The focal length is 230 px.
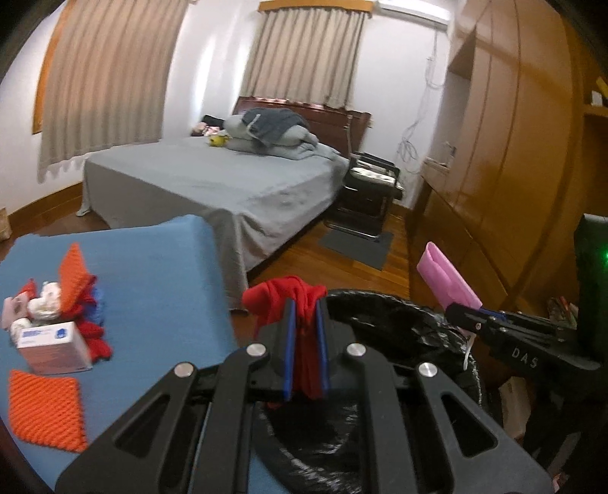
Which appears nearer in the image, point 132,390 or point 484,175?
point 132,390

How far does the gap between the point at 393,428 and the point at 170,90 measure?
3314 millimetres

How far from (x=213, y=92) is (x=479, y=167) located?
3512 millimetres

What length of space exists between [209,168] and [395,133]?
2070 mm

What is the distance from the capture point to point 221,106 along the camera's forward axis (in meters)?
2.83

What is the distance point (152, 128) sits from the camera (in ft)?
6.68

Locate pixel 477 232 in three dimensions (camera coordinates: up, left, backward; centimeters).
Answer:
(5.8, -60.7, -66.0)

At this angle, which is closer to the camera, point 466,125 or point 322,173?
point 466,125

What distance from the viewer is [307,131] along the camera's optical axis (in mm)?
1761

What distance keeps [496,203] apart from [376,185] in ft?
3.76

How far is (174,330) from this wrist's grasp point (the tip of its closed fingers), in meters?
0.22

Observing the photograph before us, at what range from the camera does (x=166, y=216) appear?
35.02 inches

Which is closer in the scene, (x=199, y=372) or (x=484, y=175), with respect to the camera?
(x=199, y=372)

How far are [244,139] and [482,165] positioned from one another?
172.5 centimetres

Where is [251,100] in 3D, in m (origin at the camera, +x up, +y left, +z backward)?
(1.981, 0.723, -2.602)

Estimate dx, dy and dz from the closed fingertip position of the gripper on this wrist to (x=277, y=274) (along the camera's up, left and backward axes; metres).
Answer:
(-0.102, 0.154, -1.113)

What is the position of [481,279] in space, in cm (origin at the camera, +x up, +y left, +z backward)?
(-9.2, -52.4, -54.9)

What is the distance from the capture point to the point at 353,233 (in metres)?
1.88

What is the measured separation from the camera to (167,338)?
24.2 cm

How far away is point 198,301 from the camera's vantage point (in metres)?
0.32

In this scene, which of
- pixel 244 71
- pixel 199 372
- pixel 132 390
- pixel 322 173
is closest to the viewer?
pixel 199 372

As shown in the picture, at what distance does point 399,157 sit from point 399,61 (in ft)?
3.98

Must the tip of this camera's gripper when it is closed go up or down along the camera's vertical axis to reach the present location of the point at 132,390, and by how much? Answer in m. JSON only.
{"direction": "down", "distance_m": 0.120}

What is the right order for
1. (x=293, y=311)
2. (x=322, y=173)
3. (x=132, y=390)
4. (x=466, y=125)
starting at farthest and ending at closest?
1. (x=322, y=173)
2. (x=466, y=125)
3. (x=132, y=390)
4. (x=293, y=311)

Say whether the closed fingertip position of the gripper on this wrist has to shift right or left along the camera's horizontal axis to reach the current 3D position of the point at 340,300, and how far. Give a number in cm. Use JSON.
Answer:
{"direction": "right", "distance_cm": 5.7}

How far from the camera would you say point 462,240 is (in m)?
0.78

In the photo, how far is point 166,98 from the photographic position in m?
2.06
